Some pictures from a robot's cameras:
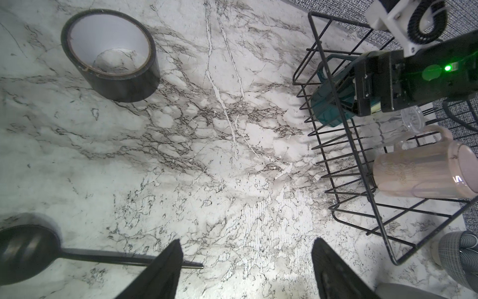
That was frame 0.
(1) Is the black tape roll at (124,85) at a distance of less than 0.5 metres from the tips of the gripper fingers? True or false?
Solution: true
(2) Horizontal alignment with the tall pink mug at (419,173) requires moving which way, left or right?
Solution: right
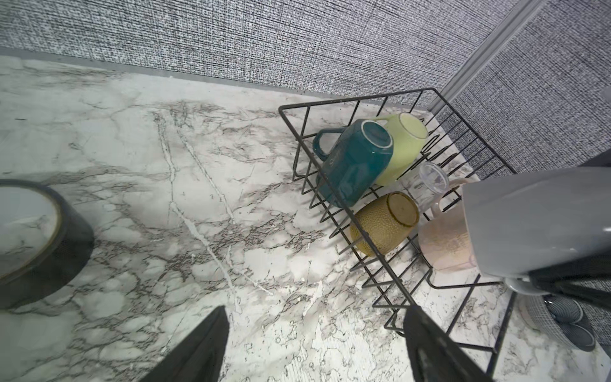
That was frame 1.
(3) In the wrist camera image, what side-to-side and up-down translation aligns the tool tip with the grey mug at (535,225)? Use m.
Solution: right by 0.159 metres and up by 0.003 metres
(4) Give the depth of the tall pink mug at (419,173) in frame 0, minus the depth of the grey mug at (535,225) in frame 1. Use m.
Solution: 0.131 metres
